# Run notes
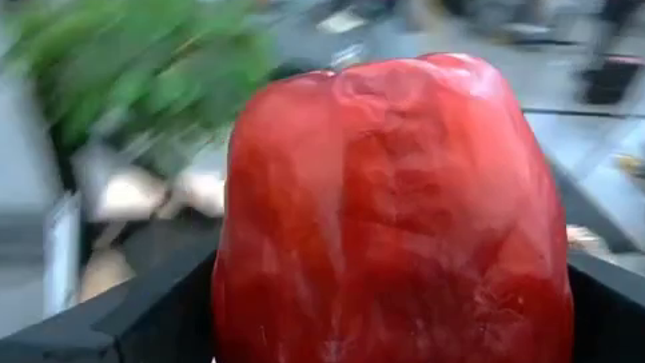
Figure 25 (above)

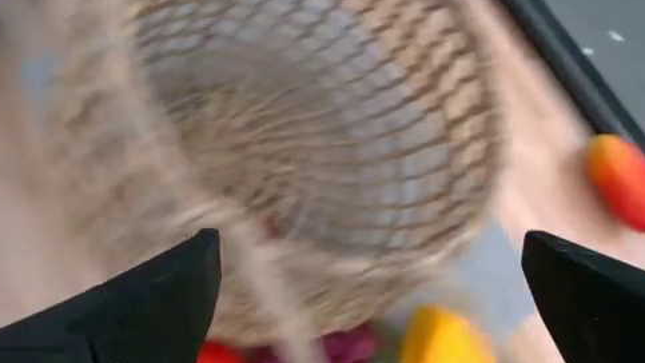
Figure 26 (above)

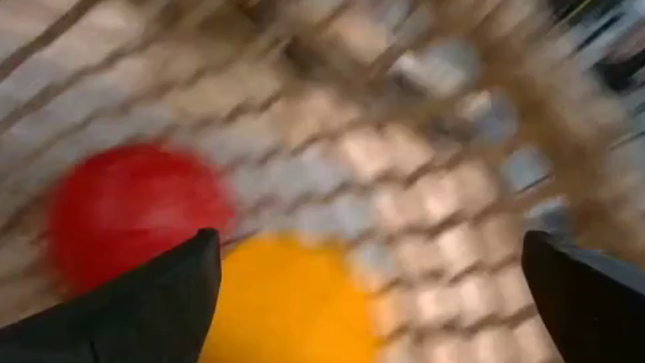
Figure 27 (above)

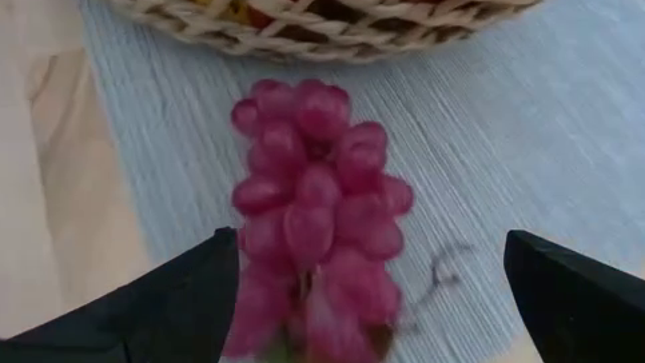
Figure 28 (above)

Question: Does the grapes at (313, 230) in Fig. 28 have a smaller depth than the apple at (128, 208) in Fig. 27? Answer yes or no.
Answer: yes

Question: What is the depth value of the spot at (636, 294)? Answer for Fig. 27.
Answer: 0.070 m

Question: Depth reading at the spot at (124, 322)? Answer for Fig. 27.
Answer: 0.066 m

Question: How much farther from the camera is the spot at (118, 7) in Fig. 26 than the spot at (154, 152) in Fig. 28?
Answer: 0.042 m

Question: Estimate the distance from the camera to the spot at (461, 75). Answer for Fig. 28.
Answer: 0.241 m

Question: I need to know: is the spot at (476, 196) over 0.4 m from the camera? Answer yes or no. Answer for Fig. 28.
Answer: no

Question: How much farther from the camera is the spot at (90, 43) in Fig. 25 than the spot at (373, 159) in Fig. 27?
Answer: 0.143 m

